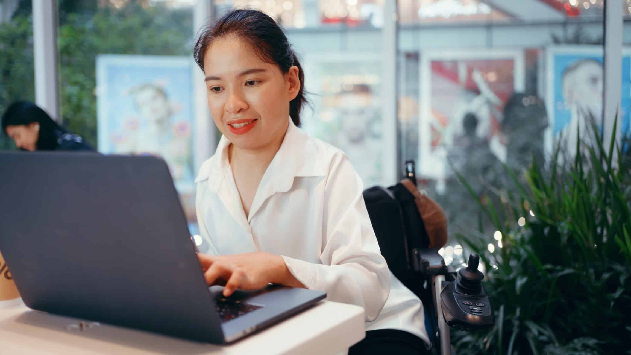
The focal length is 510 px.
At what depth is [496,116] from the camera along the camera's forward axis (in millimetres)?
3238

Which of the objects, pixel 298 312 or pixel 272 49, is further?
pixel 272 49

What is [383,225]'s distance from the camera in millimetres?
1497

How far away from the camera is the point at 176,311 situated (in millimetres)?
616

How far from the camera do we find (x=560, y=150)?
2.83 metres

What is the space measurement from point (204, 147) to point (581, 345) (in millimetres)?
2831

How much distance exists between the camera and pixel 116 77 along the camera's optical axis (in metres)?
3.92

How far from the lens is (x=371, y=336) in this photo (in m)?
1.08

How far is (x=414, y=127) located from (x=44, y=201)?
2.93 metres

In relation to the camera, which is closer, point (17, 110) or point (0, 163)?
point (0, 163)

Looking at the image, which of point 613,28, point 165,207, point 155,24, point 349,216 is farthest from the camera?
point 155,24

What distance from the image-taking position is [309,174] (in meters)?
1.13

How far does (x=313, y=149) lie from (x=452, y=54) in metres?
2.41

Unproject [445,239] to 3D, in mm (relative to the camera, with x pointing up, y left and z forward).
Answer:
(-187, -392, 1538)

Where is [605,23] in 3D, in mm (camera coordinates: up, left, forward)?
(886, -1670, 2930)

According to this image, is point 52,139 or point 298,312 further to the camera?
point 52,139

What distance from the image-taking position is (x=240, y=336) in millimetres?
618

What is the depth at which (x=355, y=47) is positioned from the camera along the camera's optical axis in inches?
137

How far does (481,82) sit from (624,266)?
5.22 ft

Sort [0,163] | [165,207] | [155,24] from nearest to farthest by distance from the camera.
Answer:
[165,207] < [0,163] < [155,24]

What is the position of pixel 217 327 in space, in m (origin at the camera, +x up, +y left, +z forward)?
(-0.17, 0.11, 0.59)

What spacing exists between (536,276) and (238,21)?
165 centimetres

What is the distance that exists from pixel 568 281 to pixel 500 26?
1.79 m
